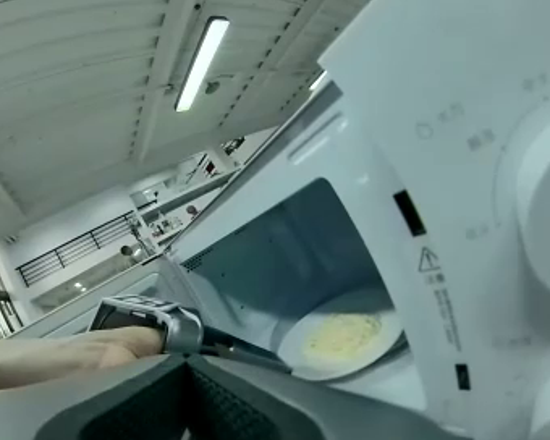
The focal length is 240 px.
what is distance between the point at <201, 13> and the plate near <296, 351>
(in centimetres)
261.4 centimetres.

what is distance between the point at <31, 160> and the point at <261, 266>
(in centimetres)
288.3 centimetres.

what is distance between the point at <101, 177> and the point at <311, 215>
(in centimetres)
346.2 centimetres.

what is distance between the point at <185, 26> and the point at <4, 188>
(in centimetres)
241.6 centimetres.

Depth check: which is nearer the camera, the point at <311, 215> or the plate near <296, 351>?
The plate near <296, 351>.

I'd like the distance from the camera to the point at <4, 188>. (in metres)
1.467 metres.

